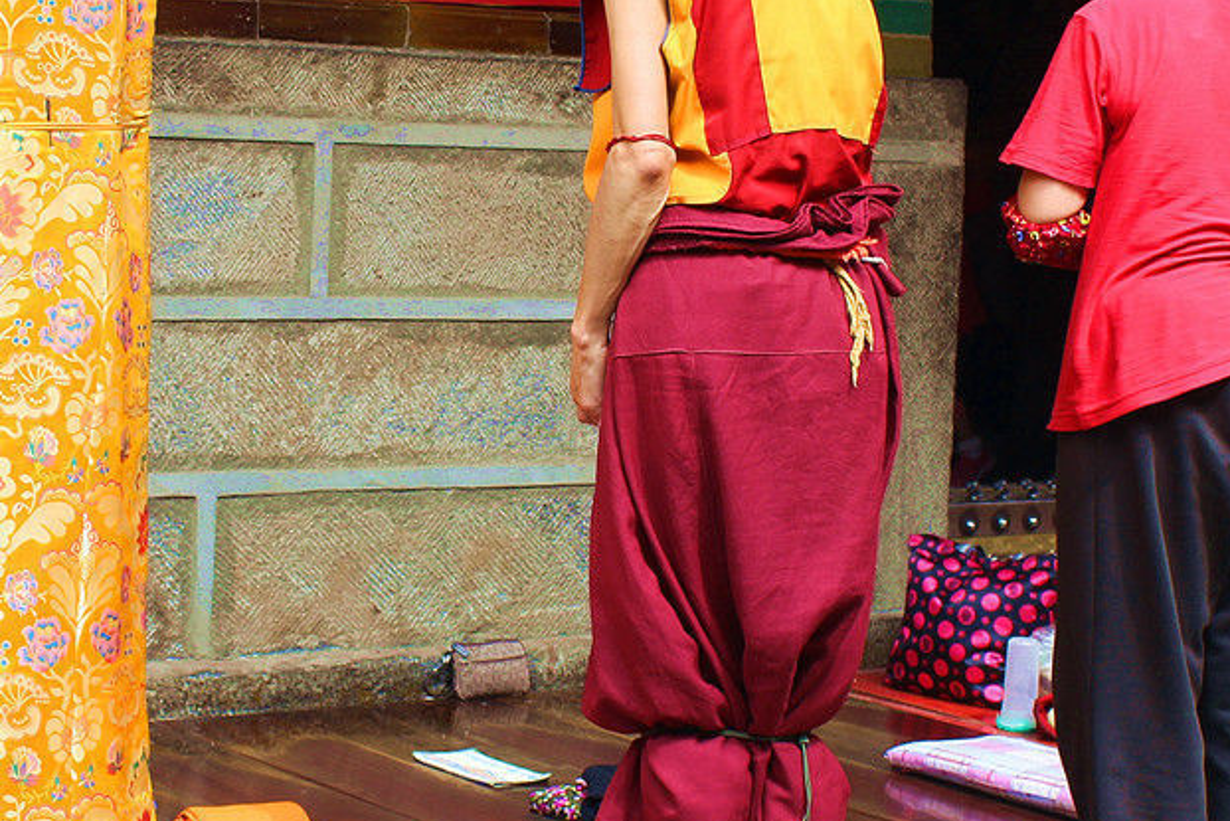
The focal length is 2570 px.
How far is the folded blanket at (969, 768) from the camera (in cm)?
512.9
